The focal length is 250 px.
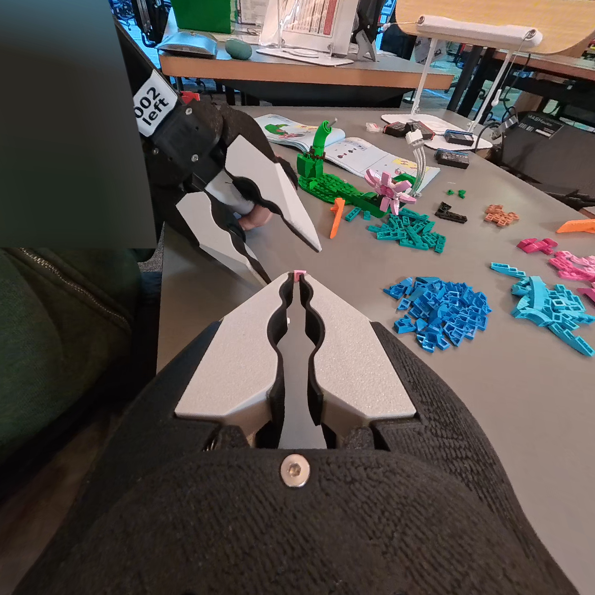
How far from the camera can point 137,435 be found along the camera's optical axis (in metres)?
0.060

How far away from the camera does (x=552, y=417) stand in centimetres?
17.3

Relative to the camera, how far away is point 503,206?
37.0cm

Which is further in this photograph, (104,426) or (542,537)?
(104,426)

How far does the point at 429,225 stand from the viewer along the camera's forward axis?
1.004 feet

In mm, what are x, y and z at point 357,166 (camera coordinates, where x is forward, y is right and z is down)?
(415, 100, -218)

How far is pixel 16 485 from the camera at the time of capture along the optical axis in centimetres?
18.9

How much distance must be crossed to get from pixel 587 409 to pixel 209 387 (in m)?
0.262

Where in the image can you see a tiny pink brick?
[297, 274]

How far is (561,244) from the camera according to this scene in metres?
0.315

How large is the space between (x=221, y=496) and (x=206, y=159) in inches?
8.06

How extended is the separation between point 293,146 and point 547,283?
42.4cm

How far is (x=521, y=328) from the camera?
22.2 cm

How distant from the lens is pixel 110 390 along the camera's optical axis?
0.858ft

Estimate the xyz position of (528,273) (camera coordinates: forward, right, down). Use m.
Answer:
(0.274, 0.254, -0.027)

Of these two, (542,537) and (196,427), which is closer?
(196,427)

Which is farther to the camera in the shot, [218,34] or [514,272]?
[218,34]

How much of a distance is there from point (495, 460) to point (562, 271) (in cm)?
33.5
